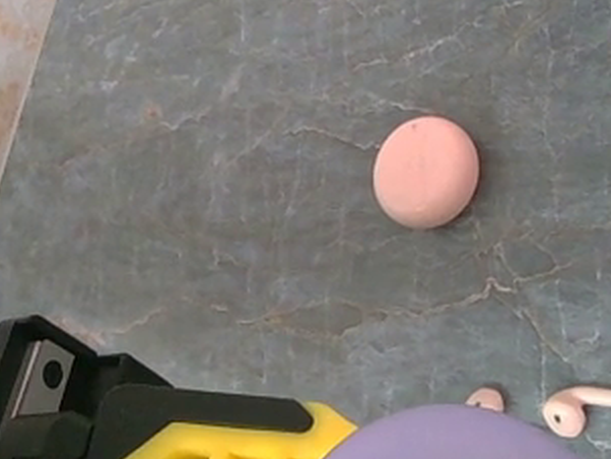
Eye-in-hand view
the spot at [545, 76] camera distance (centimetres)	33.2
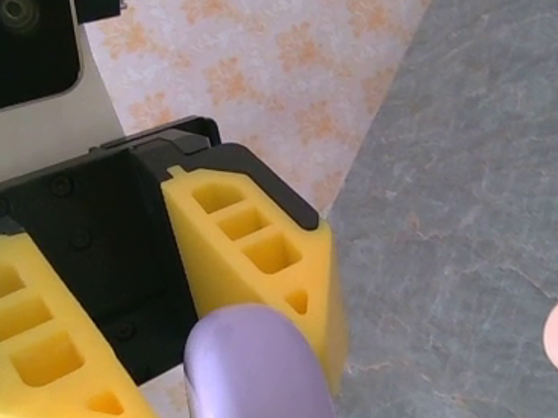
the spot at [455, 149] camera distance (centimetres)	52.0
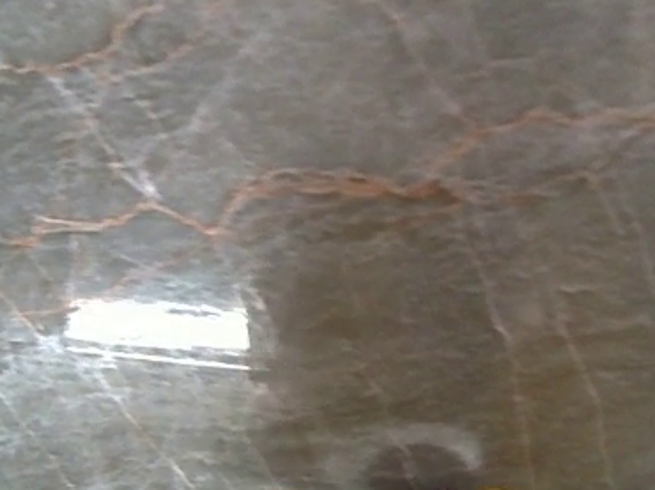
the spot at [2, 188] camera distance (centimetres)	9.3
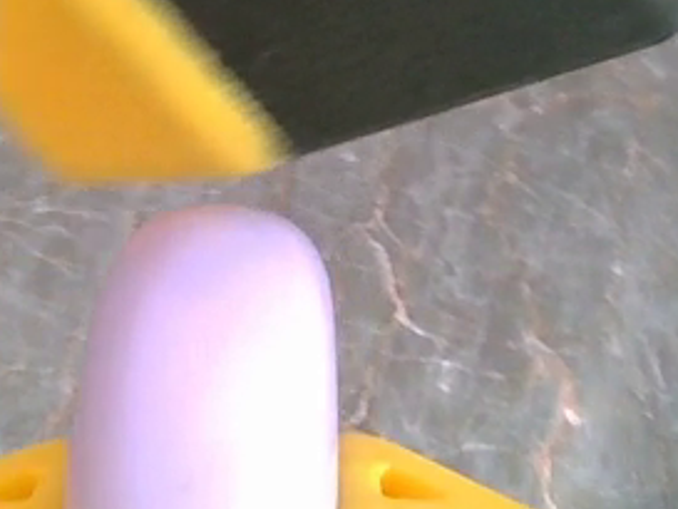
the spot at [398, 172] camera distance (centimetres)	38.7
